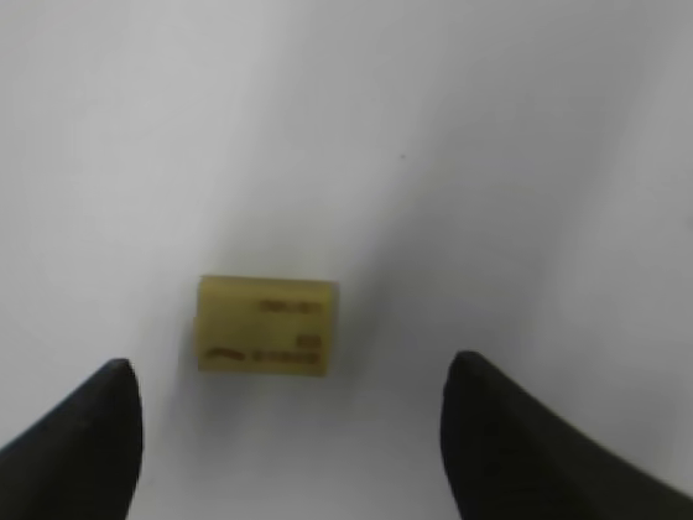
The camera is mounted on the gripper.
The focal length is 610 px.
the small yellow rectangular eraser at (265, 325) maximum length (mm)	33
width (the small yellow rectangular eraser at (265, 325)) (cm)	2.2
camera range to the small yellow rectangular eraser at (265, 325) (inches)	5.6
